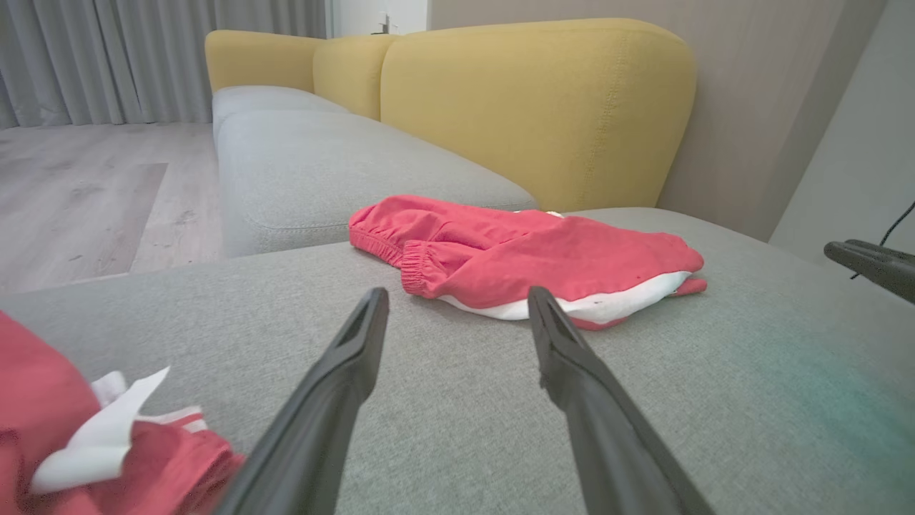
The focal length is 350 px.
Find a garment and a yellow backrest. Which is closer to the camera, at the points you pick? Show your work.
Garment: pixel (472, 254), depth ≈ 26.5 cm
Yellow backrest: pixel (554, 99), depth ≈ 70.3 cm
Compare the depths: 26.5 < 70.3
Closer: garment
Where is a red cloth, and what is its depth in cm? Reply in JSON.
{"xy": [182, 463], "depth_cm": 11.8}
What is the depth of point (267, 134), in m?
0.841
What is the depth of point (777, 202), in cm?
77.6
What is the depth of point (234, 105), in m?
1.384
